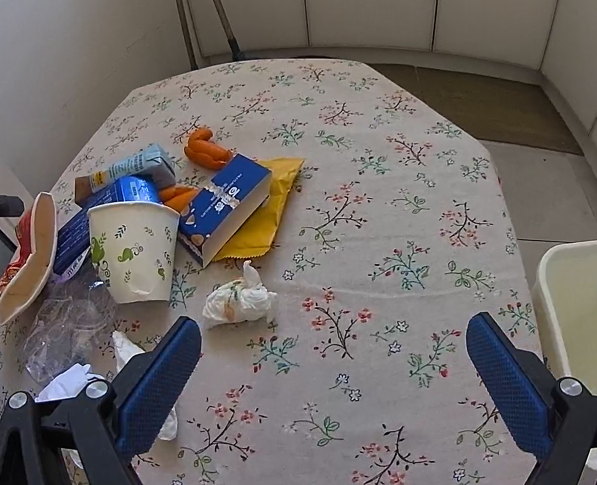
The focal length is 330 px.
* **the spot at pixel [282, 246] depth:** 29 cm
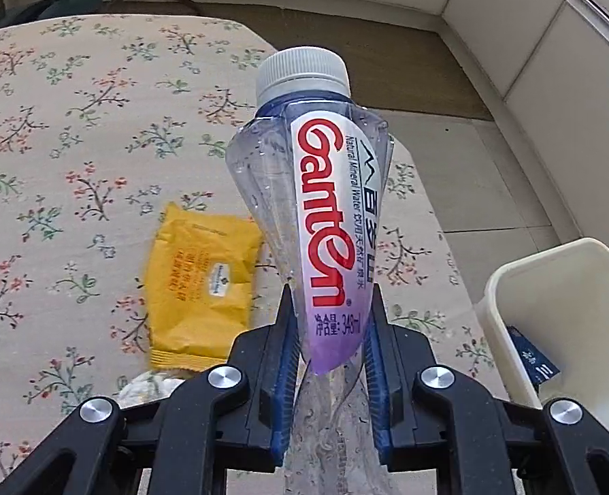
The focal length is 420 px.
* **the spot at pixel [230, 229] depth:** 30 cm
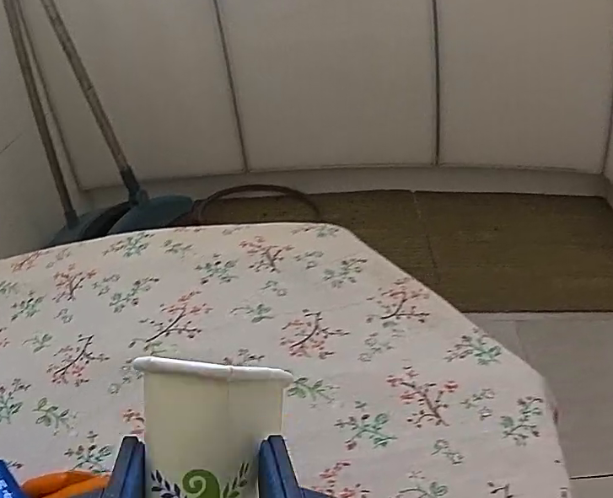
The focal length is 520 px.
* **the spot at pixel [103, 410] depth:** 37 cm
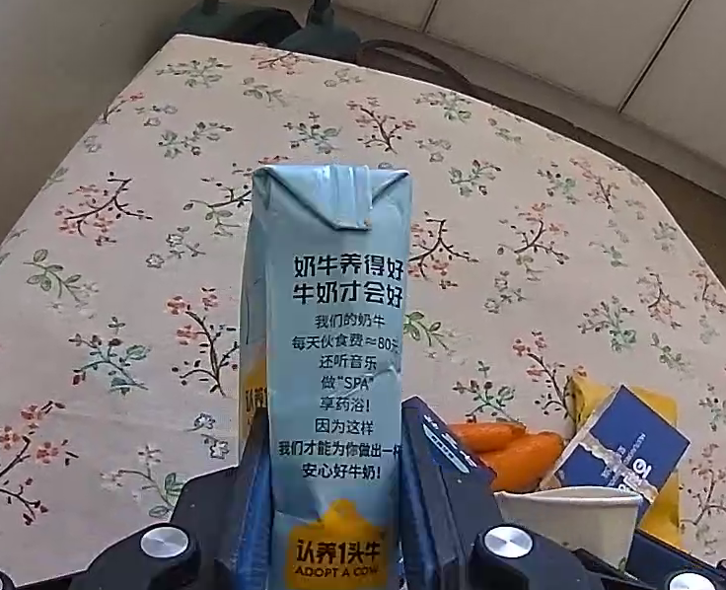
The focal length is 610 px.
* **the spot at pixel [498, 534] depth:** 8 cm
